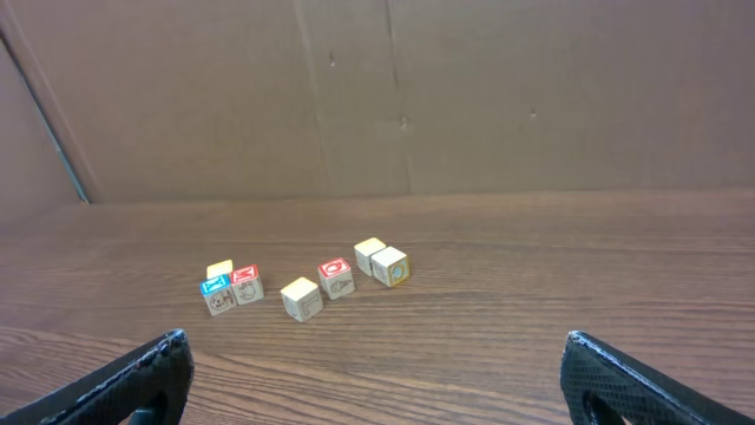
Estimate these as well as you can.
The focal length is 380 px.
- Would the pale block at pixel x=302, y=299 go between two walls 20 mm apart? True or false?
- false
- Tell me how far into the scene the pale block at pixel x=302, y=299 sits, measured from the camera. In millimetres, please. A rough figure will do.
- That's 389 mm.
